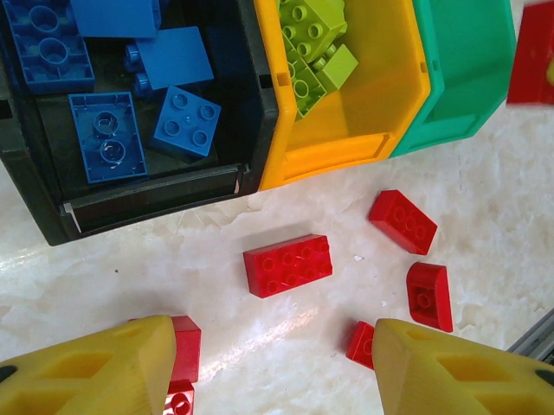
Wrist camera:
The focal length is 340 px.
Would moving the small red studded plastic brick at (x=428, y=278) a bit to the right, as the camera sees it, bring it sideways closer to the red lego at (x=281, y=267)?
No

Suppose you stand behind the camera facing the same way. Which shoulder, right or left, is the small red studded plastic brick at (x=428, y=278) closer to?
Right

With columns numbered from the left edge, is the column shift that would bring the black container at (x=72, y=209) to the centre negative or positive?
Positive

